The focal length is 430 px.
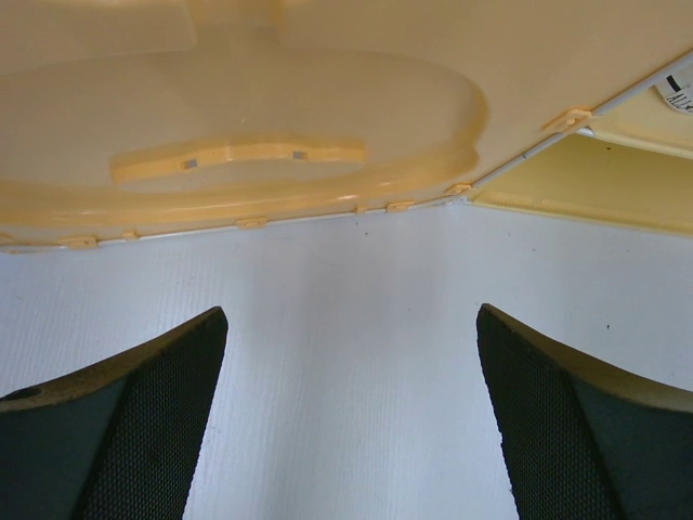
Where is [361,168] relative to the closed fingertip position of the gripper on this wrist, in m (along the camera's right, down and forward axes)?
(0.007, -0.073, 0.098)

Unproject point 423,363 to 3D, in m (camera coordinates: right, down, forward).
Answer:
(0.062, 0.089, 0.371)

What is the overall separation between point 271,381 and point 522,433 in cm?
26.4

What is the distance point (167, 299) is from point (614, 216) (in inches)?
17.19

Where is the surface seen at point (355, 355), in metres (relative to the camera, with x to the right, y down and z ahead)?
(0.003, 0.079, 0.357)

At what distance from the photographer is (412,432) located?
1.187 ft

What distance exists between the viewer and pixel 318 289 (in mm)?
355

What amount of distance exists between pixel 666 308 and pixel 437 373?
0.271 meters

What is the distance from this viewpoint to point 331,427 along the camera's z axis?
34.6 centimetres

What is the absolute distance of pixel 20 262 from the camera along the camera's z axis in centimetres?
30.4

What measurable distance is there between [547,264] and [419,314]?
0.144 m

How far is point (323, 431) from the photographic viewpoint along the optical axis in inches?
13.55

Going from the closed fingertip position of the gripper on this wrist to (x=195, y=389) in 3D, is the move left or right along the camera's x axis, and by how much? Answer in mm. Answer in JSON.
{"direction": "left", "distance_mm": 44}

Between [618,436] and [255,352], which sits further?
[255,352]

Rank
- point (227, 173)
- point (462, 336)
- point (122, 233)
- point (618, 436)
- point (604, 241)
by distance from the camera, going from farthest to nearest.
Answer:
point (604, 241) → point (462, 336) → point (122, 233) → point (227, 173) → point (618, 436)

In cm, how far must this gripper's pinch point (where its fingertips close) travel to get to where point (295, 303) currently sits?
20.5

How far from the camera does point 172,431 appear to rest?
0.110 metres

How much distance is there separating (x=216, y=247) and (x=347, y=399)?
0.536 ft

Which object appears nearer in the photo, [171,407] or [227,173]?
[171,407]

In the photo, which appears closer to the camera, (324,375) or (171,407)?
(171,407)

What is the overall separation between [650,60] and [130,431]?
0.214 meters

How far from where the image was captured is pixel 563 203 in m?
0.422

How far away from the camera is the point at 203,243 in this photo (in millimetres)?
336

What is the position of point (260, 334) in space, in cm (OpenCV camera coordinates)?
(-7.4, 5.8, 34.0)

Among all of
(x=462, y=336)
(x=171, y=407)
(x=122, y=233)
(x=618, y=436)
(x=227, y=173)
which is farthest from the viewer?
(x=462, y=336)

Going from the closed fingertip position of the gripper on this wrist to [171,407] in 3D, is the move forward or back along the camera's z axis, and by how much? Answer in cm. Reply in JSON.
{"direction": "back", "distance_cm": 4.0}

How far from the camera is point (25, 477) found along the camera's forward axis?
0.066 m
